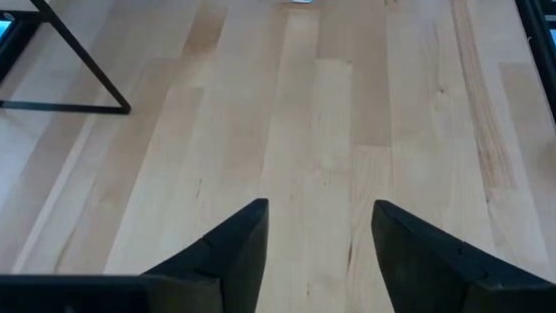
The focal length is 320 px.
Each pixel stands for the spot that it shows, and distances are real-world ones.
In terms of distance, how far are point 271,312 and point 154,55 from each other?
0.372 meters

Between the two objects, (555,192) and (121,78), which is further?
(121,78)

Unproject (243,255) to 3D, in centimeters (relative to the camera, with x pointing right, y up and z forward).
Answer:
(-0.8, -2.3, 7.4)

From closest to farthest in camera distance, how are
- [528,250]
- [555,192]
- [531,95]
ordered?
[528,250], [555,192], [531,95]

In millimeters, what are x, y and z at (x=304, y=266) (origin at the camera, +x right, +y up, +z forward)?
(26, -106, 307)

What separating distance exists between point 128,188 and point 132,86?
5.95 inches

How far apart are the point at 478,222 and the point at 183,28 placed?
45.9 cm

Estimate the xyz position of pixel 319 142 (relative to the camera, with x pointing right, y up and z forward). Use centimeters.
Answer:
(4.9, 1.7, 37.1)

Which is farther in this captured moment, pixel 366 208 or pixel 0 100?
pixel 0 100

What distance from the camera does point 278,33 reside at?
0.463m

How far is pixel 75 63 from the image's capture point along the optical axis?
0.468 meters

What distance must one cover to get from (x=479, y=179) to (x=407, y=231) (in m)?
0.314

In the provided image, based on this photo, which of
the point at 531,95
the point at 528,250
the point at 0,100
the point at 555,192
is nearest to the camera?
the point at 528,250

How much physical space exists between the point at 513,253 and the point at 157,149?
39.2 centimetres

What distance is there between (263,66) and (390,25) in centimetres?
19.3

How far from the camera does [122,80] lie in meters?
0.444

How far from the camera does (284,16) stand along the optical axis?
0.478m

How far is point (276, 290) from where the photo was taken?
0.299m

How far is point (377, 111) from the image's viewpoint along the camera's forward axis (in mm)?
384

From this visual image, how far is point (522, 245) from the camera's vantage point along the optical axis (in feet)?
0.971

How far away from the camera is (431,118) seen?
0.373 metres

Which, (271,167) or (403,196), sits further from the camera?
(271,167)

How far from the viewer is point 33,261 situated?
1.100ft
